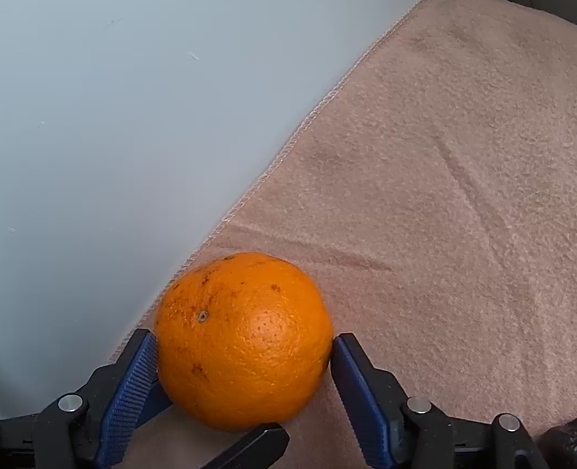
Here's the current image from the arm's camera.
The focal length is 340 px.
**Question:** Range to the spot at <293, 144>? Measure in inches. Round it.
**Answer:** roughly 6 in

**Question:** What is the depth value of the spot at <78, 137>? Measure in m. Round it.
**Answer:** roughly 0.10 m

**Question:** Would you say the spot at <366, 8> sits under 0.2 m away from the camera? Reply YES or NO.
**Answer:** YES

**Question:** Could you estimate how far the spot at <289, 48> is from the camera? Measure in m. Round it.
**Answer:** roughly 0.13 m

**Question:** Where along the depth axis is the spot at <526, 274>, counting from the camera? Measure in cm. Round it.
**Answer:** roughly 10 cm

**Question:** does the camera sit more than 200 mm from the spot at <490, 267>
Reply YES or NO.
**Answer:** NO

